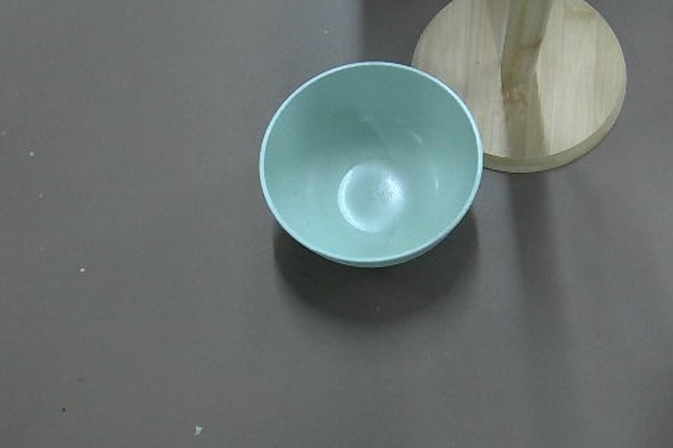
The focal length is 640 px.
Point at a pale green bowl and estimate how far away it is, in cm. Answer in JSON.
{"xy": [371, 152], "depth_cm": 43.2}
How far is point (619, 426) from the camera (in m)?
0.386
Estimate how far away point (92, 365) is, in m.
0.415
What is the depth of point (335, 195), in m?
0.427
